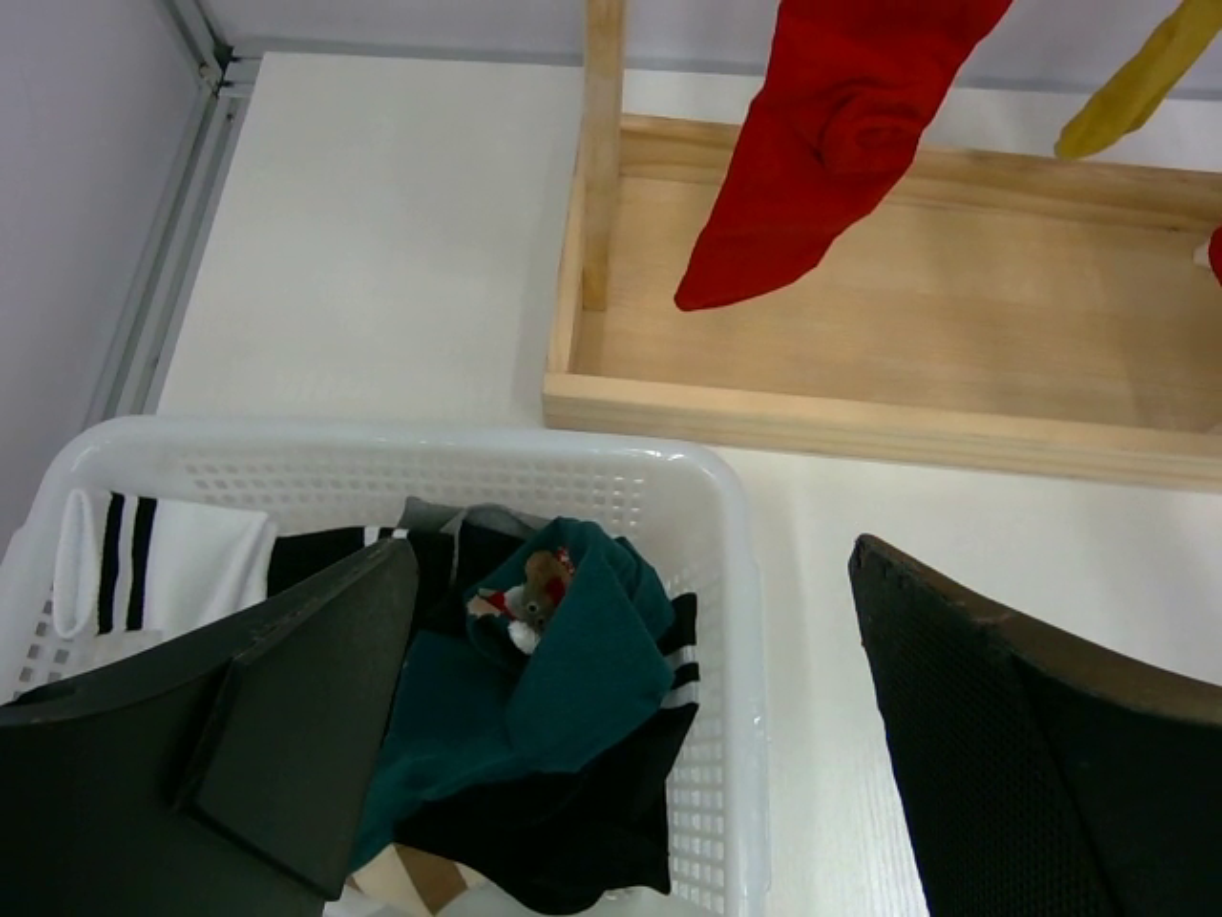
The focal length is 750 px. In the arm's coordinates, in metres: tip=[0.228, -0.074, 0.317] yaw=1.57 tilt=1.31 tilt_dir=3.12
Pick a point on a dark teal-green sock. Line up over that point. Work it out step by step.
Dark teal-green sock: pixel (573, 650)
Going straight down, the gripper lands at: (605, 697)
Gap right in the image: about -0.015 m
Gap up in the image: about 0.017 m
Image right, in the arm's axes = (cos(yaw), sin(yaw)) = (cos(1.57), sin(1.57)) = (0.001, 1.000)
Image up, in the arm's axes = (-sin(yaw), cos(yaw)) = (-1.000, 0.001)
Move = gap right * image right + gap up * image up = -0.015 * (0.001, 1.000) + 0.017 * (-1.000, 0.001) = (-0.017, -0.015) m
Target = tip + move = (0.228, -0.074) + (-0.017, -0.015) = (0.211, -0.089) m
Length of the move = sqrt((-0.017)^2 + (-0.015)^2) = 0.023 m
Lined up before the move (within 0.02 m)? 0.023 >= 0.02, so no
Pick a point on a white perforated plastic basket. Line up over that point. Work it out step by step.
White perforated plastic basket: pixel (726, 574)
Going straight down, the gripper lands at: (605, 697)
Gap right in the image: about 0.057 m
Gap up in the image: about 0.055 m
Image right, in the arm's axes = (cos(yaw), sin(yaw)) = (cos(1.57), sin(1.57)) = (0.001, 1.000)
Image up, in the arm's axes = (-sin(yaw), cos(yaw)) = (-1.000, 0.001)
Move = gap right * image right + gap up * image up = 0.057 * (0.001, 1.000) + 0.055 * (-1.000, 0.001) = (-0.055, 0.057) m
Target = tip + move = (0.228, -0.074) + (-0.055, 0.057) = (0.173, -0.017) m
Length of the move = sqrt((-0.055)^2 + 0.057^2) = 0.079 m
Lined up before the move (within 0.02 m)? 0.079 >= 0.02, so no
